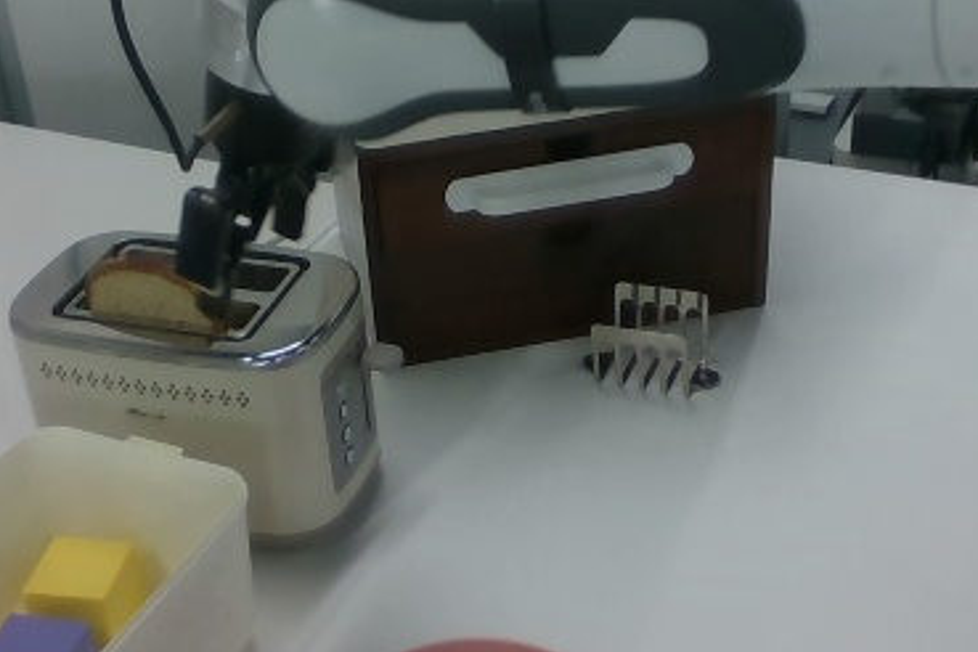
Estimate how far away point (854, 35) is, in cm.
66.1
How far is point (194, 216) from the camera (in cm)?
91.7
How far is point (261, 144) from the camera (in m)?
0.91
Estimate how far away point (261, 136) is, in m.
0.91
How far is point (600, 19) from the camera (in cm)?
67.2
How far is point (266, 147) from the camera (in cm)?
91.0
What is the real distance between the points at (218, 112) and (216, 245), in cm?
7.5
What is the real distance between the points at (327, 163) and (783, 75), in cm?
41.4
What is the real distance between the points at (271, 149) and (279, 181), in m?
0.04
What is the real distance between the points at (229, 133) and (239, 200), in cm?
4.2
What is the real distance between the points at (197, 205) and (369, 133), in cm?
18.8
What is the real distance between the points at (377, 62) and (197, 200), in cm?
22.9
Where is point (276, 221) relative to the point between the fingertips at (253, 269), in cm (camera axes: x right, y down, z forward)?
1.3, -3.2, 2.7
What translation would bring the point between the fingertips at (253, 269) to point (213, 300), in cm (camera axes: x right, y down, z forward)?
-1.9, 2.1, -5.3
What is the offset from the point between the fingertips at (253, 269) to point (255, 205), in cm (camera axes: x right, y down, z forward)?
0.8, -3.5, -7.4
